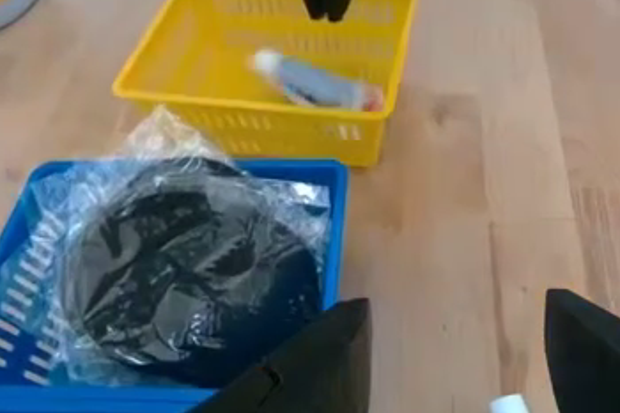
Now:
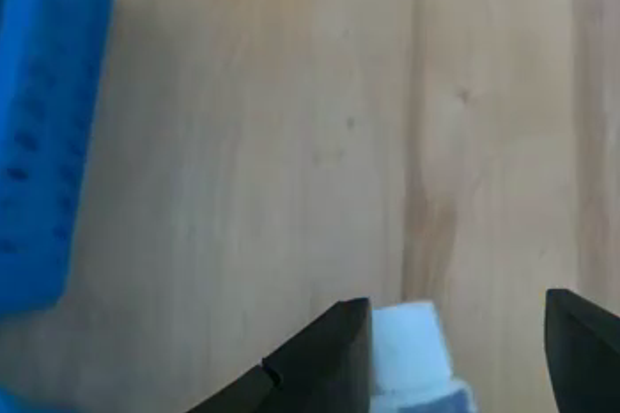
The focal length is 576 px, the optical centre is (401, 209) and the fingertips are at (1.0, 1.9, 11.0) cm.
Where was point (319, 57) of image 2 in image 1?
[440, 275]
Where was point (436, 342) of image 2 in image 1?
out of view
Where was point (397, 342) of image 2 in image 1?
out of view
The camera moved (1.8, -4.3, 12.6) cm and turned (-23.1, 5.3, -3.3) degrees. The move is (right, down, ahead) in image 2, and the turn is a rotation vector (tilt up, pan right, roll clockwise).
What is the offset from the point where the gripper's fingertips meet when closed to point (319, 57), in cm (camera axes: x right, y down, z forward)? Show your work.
Same point in image 1: (440, 275)
Lens distortion: small
With the camera's turn undone = (440, 275) rotated by (23.1, -5.3, 3.3) degrees = (389, 38)
Shift in x = 389 - 319 = 70 px
Pixels from centre = 389 - 401 = -12 px
Depth = (focal length * move right - pixels from centre * move ahead) / shift = (576 * 1.8 - (-12) * 12.6) / 70 = (1036.8 - (-151.2)) / 70 = 1188 / 70 = 17.0 cm
Right of the camera = (x - centre x) * depth / focal length = (319 - 401) * 17.0 / 576 = -2.4 cm
Down from the camera = (y - centre y) * depth / focal length = (57 - 209) * 17.0 / 576 = -4.5 cm
Offset = (right, down, depth) - fingertips = (-2.4, -4.5, 17.0) - (1.0, 1.9, 11.0) = (-3.4, -6.4, 6.0) cm
Would closing now pinch that exact spot? no
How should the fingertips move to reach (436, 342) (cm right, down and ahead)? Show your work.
Same point in image 1: out of view, so can't triangulate
Estimated depth: about 12.9 cm
Right of the camera = (x - centre x) * depth / focal length = (436 - 401) * 12.9 / 576 = 0.8 cm
Down from the camera = (y - centre y) * depth / focal length = (342 - 209) * 12.9 / 576 = 3.0 cm
Offset = (right, down, depth) - fingertips = (0.8, 3.0, 12.9) - (1.0, 1.9, 11.0) = (-0.2, 1.1, 1.9) cm
Would closing now pinch that exact spot? maybe
